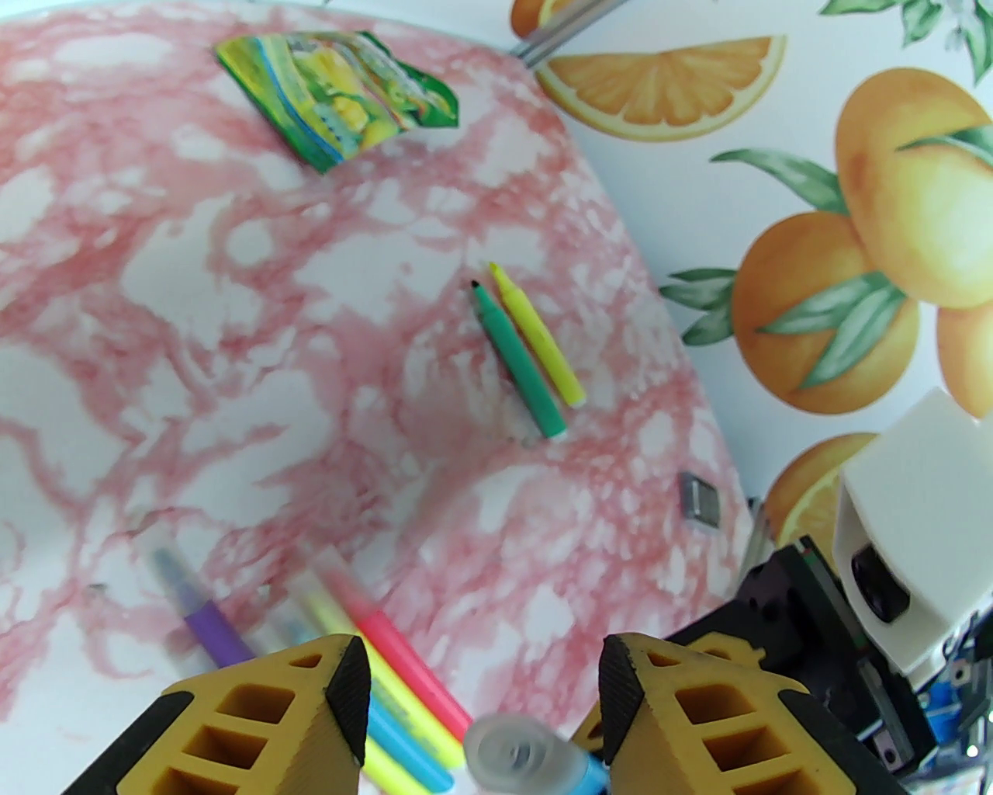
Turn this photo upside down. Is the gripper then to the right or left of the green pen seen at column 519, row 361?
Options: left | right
right
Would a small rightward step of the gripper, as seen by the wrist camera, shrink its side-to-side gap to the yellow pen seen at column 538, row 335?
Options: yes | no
yes
